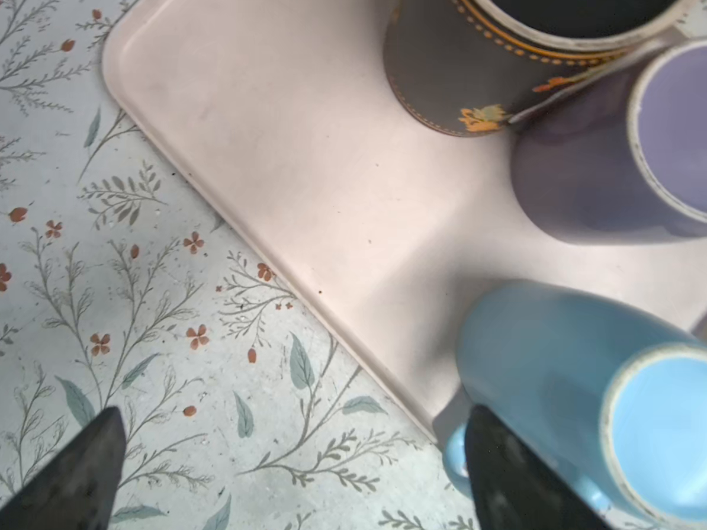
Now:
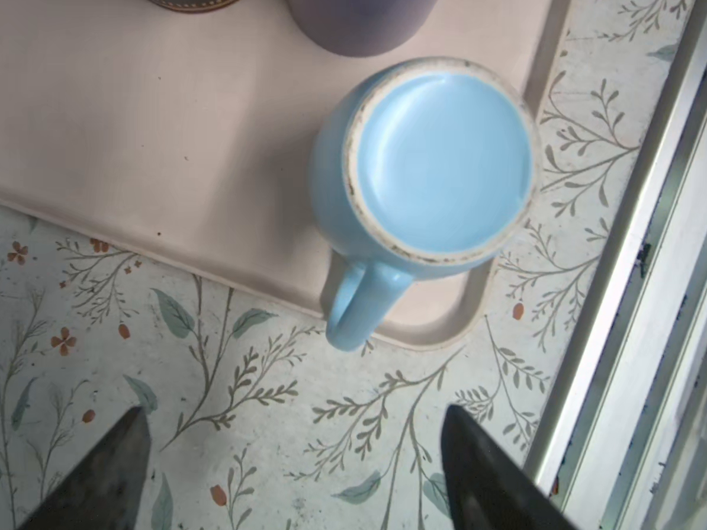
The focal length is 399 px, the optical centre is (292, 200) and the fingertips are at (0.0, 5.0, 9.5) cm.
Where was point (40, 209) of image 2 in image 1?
[233, 217]
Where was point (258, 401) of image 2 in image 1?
[339, 478]
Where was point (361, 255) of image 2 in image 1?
[570, 461]
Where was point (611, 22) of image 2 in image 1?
out of view
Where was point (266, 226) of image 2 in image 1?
[413, 335]
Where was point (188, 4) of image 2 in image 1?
[433, 122]
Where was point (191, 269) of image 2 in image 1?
[335, 335]
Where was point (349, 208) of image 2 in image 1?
[597, 433]
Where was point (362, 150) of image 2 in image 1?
[624, 391]
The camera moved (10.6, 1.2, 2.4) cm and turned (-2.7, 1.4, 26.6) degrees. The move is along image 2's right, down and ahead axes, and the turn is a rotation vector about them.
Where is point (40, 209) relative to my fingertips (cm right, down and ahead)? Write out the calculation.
Match in image 1: (233, 217)
Lens distortion: small
With the camera's turn undone = (233, 217) rotated by (2.7, -1.4, -26.6) degrees = (233, 226)
Parallax in x = 233 − 40 = 193 px
Pixels from centre = 233 − 292 = -59 px
Depth = (focal length × move right − pixels from centre × move ahead) ÷ parallax = (399 × 10.6 − (-59) × 2.4) ÷ 193 = (4229.4 − (-141.6)) ÷ 193 = 4371 ÷ 193 = 22.6 cm
Right of the camera = (x − centre x) × depth ÷ focal length = (40 − 292) × 22.6 ÷ 399 = -14.3 cm
Down from the camera = (y − centre y) × depth ÷ focal length = (209 − 200) × 22.6 ÷ 399 = 0.5 cm
Offset = (right, down, depth) − fingertips = (-14.3, 0.5, 22.6) − (0.0, 5.0, 9.5) = (-14.3, -4.5, 13.1) cm
Would closing now pinch that exact spot? no
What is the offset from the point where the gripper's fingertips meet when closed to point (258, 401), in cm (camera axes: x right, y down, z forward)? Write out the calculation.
Match in image 1: (339, 478)
Lens distortion: small
With the camera's turn undone = (339, 478) rotated by (2.7, -1.4, -26.6) degrees = (439, 404)
Parallax in x = 439 − 258 = 181 px
Pixels from centre = 439 − 292 = 147 px
Depth = (focal length × move right − pixels from centre × move ahead) ÷ parallax = (399 × 10.6 − 147 × 2.4) ÷ 181 = (4229.4 − 352.8) ÷ 181 = 3876.6 ÷ 181 = 21.4 cm
Right of the camera ≈ -1.8 cm
Down from the camera ≈ 10.1 cm
Offset = (right, down, depth) − fingertips = (-1.8, 10.1, 21.4) − (0.0, 5.0, 9.5) = (-1.8, 5.1, 11.9) cm
Would closing now pinch that exact spot? no
